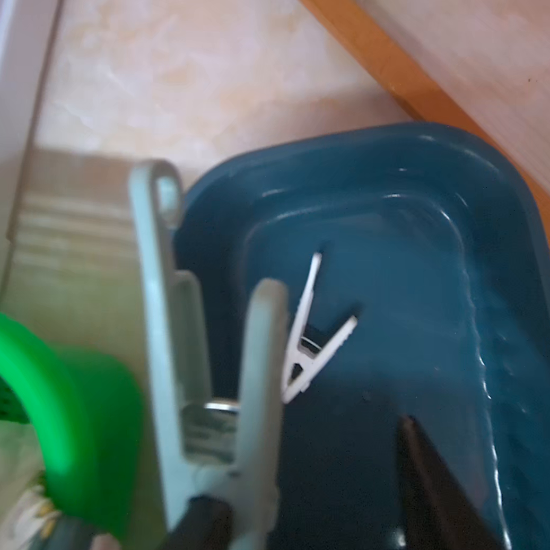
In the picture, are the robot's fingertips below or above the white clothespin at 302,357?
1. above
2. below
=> 2. below
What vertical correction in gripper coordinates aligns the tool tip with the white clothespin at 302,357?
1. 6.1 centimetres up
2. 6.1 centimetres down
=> 2. 6.1 centimetres down
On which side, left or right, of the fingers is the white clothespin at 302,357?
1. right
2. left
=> 2. left
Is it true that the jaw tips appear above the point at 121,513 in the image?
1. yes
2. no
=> 1. yes
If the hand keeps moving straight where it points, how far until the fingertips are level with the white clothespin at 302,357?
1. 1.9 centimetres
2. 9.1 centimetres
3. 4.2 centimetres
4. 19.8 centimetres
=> 2. 9.1 centimetres
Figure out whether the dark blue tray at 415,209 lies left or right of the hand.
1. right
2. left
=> 1. right
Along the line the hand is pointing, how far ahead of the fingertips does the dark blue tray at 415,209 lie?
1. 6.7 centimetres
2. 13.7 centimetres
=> 2. 13.7 centimetres
